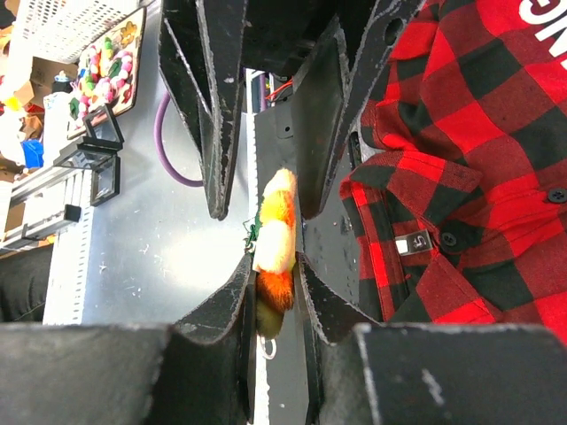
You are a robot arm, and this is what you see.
The depth at the spot at pixel (461, 301) is 24.5 cm.
Of the spot at pixel (390, 166) and the spot at pixel (430, 312), the lower depth value goes to the spot at pixel (430, 312).
Looking at the spot at pixel (70, 27) and the spot at pixel (492, 76), the camera sits closer to the spot at pixel (492, 76).
